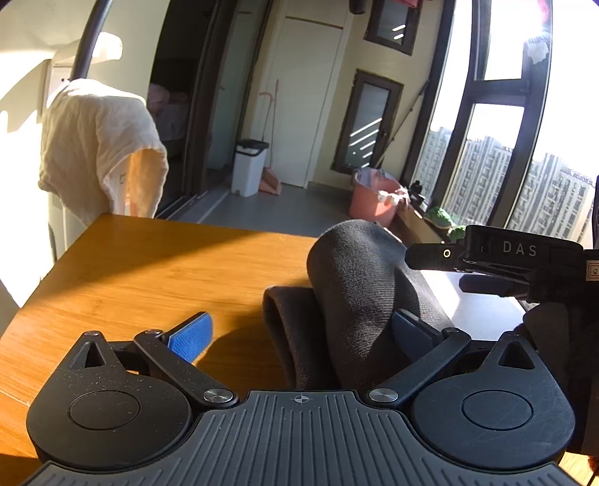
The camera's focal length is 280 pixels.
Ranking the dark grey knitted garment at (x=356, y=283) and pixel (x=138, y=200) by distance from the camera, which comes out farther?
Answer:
It would be pixel (x=138, y=200).
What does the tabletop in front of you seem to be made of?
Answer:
Wood, or something wood-look
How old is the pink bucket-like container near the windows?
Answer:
I can't tell its age from a photo.
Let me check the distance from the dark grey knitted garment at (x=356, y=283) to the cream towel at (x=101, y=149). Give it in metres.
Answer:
Looks like 0.302 meters.
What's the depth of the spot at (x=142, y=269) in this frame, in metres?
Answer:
Roughly 0.238 meters from the viewpoint.
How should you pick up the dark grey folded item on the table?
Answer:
Close the jaws gently around a thick part of the fabric and lift it slowly so it doesn't slip or unfold.
